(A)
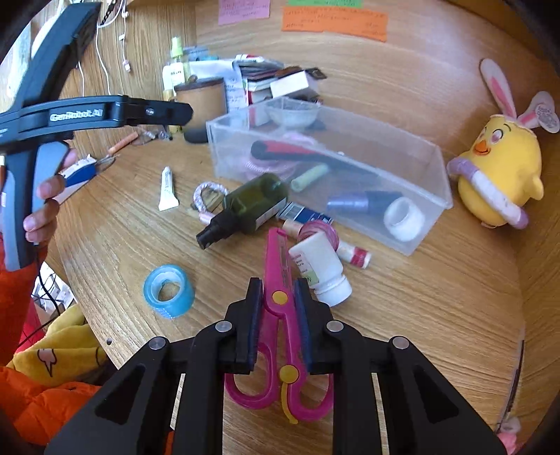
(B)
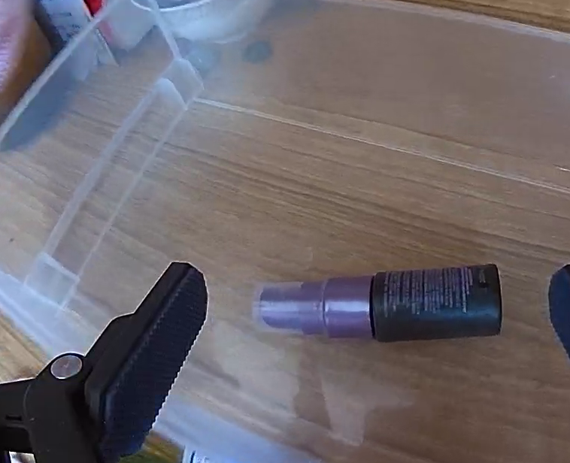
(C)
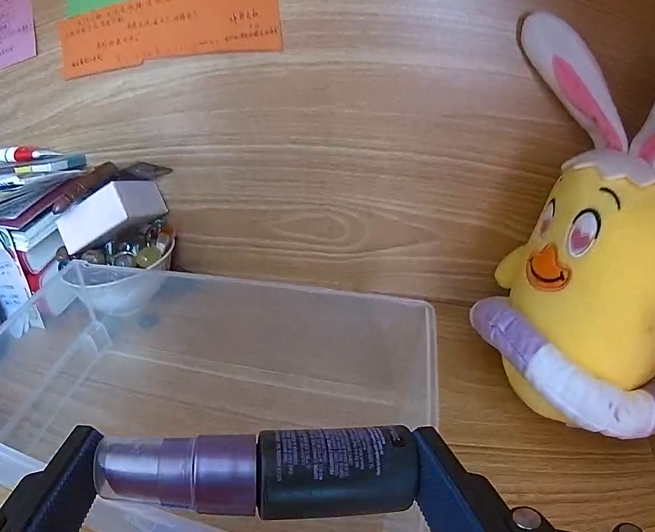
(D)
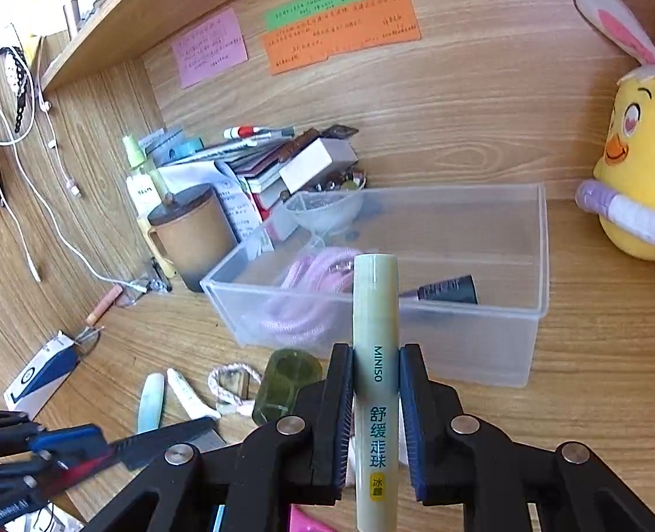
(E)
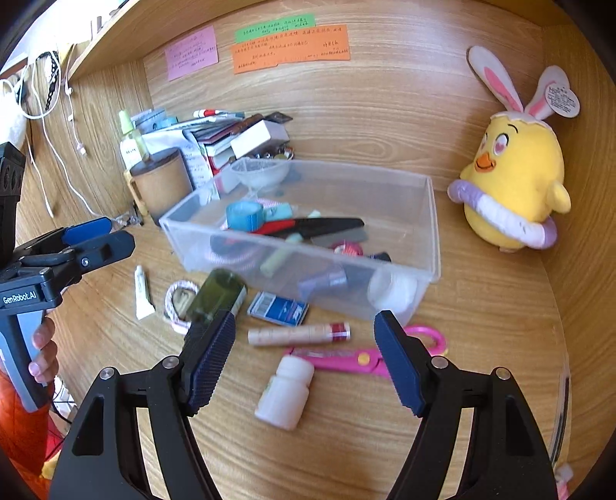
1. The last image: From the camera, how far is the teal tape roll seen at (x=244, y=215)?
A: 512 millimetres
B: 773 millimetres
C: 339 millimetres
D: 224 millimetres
D: 224 millimetres
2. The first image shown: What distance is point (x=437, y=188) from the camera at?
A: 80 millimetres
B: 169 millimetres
B: 169 millimetres
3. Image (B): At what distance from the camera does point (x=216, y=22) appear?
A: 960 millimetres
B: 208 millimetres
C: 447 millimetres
B: 208 millimetres
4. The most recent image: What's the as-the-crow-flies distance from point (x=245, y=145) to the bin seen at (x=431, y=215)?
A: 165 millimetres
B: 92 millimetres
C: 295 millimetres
C: 295 millimetres
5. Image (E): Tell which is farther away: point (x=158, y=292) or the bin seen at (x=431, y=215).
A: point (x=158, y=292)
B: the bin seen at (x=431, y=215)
A: point (x=158, y=292)
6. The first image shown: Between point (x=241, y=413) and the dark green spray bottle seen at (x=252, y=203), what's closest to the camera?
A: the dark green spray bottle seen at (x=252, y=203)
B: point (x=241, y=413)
B: point (x=241, y=413)
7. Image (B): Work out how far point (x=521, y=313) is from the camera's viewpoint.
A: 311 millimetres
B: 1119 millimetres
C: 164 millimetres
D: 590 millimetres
C: 164 millimetres
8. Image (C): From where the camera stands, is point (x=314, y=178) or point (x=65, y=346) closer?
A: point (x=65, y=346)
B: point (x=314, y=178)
A: point (x=65, y=346)
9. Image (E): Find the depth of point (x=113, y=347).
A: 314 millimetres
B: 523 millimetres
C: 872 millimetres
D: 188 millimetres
D: 188 millimetres
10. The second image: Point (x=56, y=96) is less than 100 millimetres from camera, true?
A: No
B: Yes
A: No
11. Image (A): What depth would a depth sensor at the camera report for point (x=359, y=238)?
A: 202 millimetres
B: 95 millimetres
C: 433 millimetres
A: 202 millimetres
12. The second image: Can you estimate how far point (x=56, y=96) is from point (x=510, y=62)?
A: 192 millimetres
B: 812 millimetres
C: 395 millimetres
A: 192 millimetres
